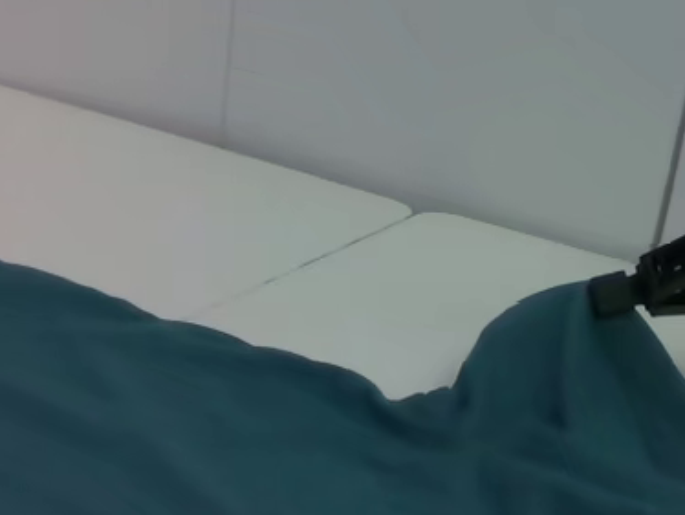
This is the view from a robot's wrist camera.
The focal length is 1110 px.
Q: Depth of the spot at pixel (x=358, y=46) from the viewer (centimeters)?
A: Estimated at 86 cm.
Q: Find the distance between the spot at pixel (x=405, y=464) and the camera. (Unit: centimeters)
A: Approximately 45 cm.
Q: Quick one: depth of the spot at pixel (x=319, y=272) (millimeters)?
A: It's about 689 mm away.
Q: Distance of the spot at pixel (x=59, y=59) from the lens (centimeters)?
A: Roughly 99 cm.
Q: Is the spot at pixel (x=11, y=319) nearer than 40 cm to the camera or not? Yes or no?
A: No
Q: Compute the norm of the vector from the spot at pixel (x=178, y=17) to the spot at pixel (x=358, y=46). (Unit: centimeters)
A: My estimate is 16 cm.
